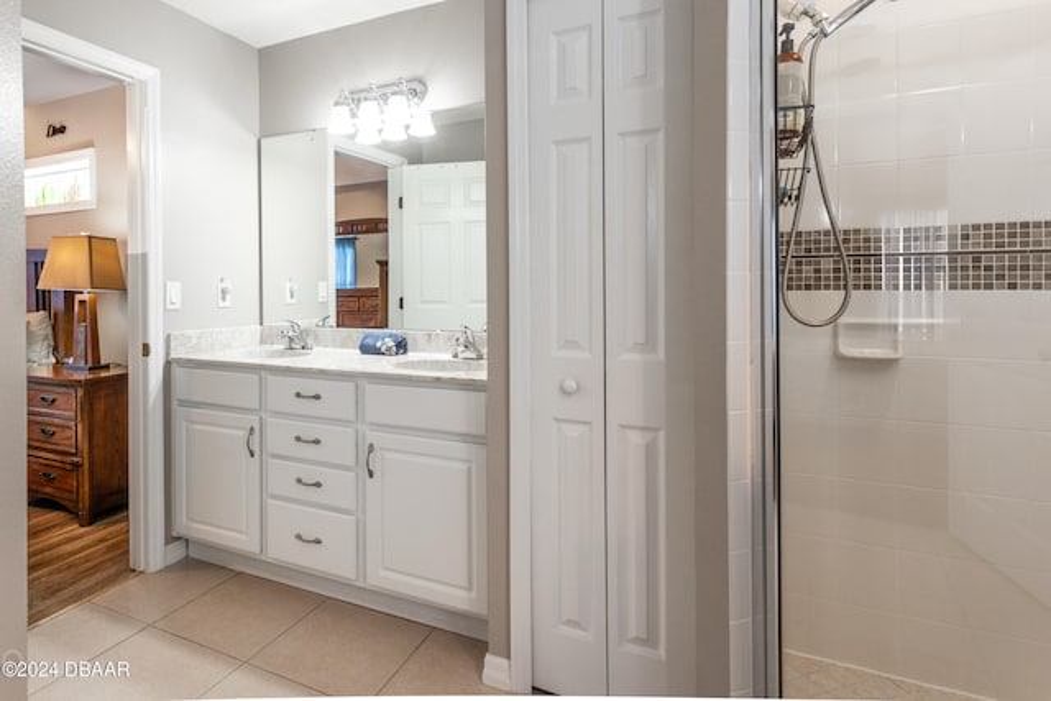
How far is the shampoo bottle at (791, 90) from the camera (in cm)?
126.8
